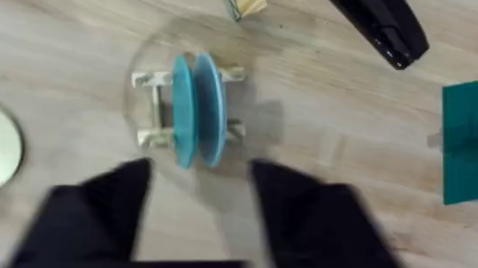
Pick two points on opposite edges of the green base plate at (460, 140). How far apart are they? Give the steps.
Real span ≈ 15.9 cm
Edges: (459, 84), (459, 202)
Span in pixels = 202 − 84 = 118 px
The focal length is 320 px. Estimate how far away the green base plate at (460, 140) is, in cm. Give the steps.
Depth = focal length × real span / span in pixels = 320 × 15.9 / 118 = 43.1 cm
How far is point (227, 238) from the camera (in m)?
0.43
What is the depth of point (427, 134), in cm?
41.3
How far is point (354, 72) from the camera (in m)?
0.39
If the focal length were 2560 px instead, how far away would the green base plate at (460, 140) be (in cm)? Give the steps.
Depth = focal length × real span / span in pixels = 2560 × 15.9 / 118 = 344.9 cm
